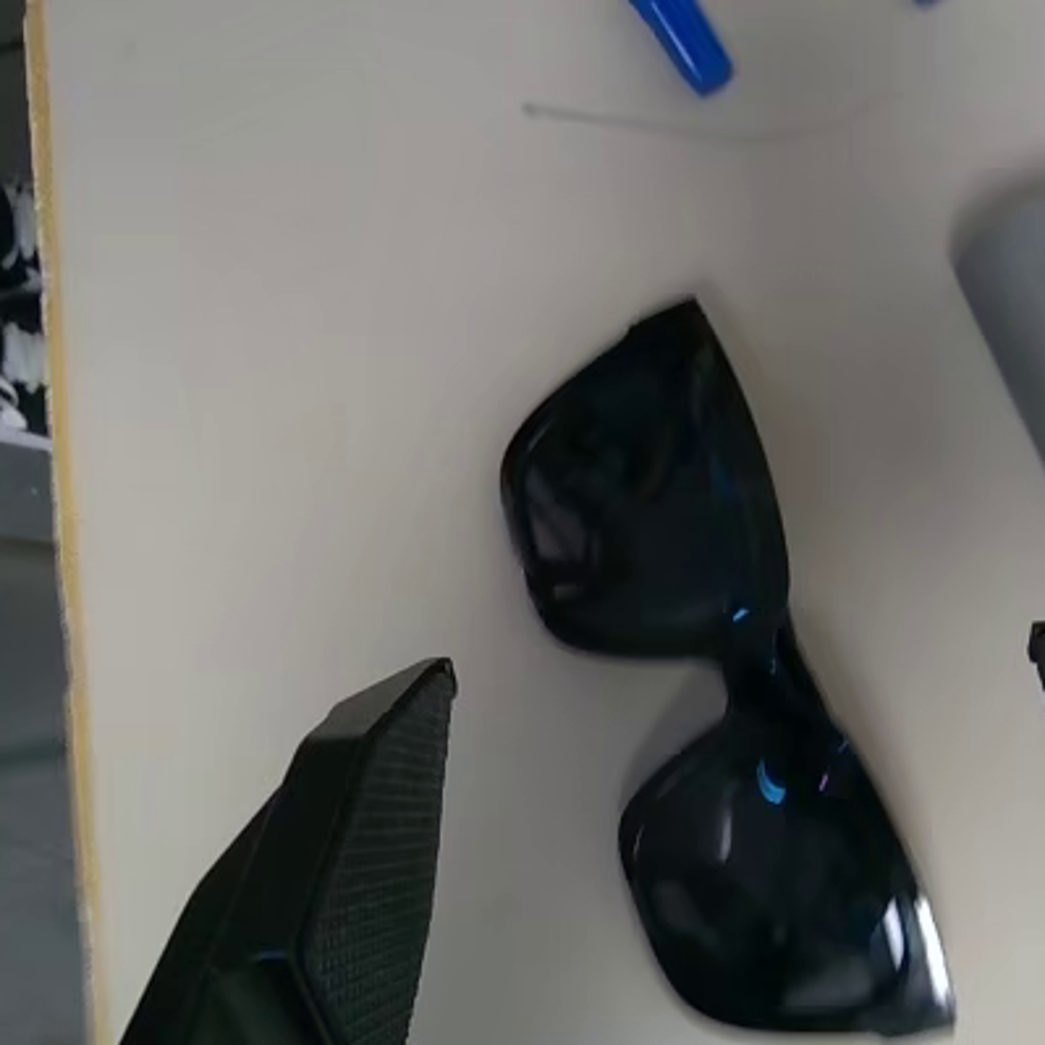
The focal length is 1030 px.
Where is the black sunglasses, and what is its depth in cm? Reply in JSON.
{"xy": [642, 512], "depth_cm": 18.8}
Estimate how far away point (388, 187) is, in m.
0.214
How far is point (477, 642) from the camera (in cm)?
20.2
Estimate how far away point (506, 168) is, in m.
0.216
